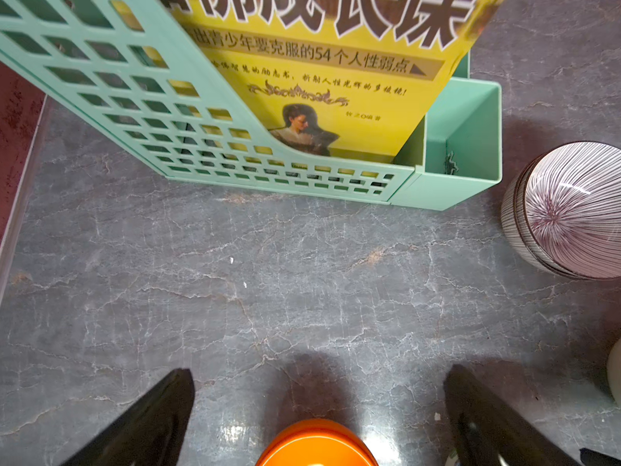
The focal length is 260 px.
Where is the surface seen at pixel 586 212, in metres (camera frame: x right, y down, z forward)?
(0.273, -0.019, 0.250)

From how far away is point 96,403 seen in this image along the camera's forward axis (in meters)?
0.268

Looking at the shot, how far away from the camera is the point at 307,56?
0.445ft

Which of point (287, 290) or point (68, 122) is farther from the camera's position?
point (68, 122)

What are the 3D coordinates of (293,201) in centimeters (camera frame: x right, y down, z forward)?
(-1.9, -3.3, 29.5)

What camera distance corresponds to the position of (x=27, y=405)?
0.269 metres

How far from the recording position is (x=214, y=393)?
26.7 centimetres

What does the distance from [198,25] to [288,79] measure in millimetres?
50

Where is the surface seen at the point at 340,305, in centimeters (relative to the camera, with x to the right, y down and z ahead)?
(3.3, 7.2, 27.8)

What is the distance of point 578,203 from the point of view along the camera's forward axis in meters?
0.254

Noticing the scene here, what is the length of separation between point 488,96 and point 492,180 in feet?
0.254

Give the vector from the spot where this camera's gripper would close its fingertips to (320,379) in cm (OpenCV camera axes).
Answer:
(0.7, 9.0, 17.2)

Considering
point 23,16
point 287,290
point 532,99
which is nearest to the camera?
point 23,16

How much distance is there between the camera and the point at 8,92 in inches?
13.00

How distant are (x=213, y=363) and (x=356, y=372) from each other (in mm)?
146

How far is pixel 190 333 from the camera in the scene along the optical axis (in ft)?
0.905

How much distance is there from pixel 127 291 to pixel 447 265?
13.55 inches

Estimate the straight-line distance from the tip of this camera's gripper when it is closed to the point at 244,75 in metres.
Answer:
0.156

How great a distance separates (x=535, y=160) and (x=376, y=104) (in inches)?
6.87

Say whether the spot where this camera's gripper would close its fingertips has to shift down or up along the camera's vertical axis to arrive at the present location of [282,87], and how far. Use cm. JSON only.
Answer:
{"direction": "up", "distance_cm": 13.4}

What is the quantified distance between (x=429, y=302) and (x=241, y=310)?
0.199 m

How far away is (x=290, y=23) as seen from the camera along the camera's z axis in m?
0.119

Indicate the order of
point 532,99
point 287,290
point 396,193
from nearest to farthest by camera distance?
point 396,193 < point 287,290 < point 532,99

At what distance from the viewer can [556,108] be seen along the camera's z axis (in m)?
0.306

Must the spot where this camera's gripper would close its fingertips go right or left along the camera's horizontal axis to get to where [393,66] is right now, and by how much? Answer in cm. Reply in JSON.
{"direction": "right", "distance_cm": 4.0}

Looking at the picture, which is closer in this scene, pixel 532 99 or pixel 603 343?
pixel 603 343
